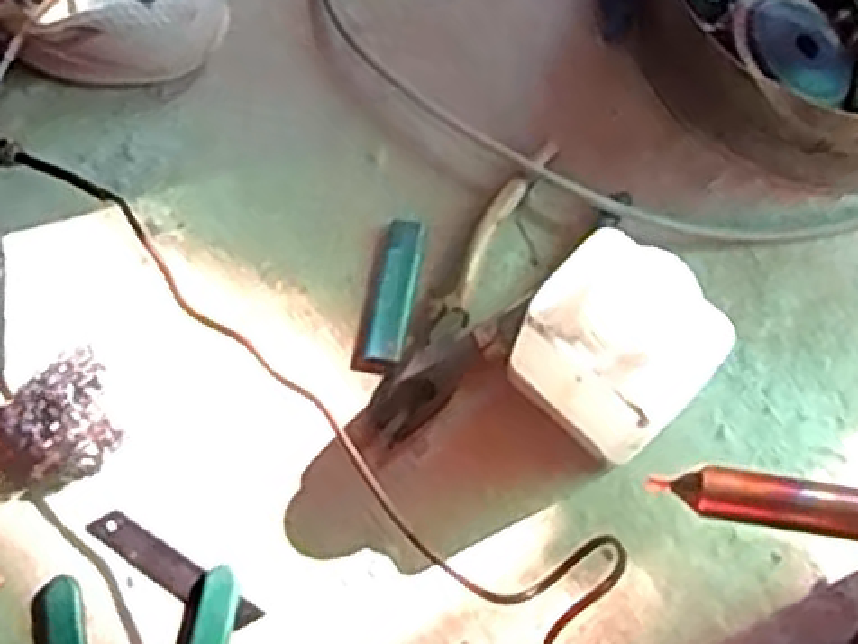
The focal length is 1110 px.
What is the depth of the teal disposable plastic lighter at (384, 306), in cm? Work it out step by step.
Edges: (409, 219), (374, 374)
True size ≈ 8.8 cm
Apparent size = √((409 − 374)² + (374 − 219)²) = 159 px
Distance = focal length × true size / apparent size = 1110 × 8.8 / 159 = 61.4 cm
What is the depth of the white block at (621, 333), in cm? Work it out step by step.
Edges: (689, 267), (550, 417)
True size ≈ 10.0 cm
Apparent size = √((689 − 550)² + (417 − 267)²) = 205 px
Distance = focal length × true size / apparent size = 1110 × 10.0 / 205 = 54.1 cm
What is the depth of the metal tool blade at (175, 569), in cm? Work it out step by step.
Edges: (95, 518), (250, 624)
True size ≈ 9.5 cm
Apparent size = √((250 − 95)² + (624 − 518)²) = 188 px
Distance = focal length × true size / apparent size = 1110 × 9.5 / 188 = 56.1 cm
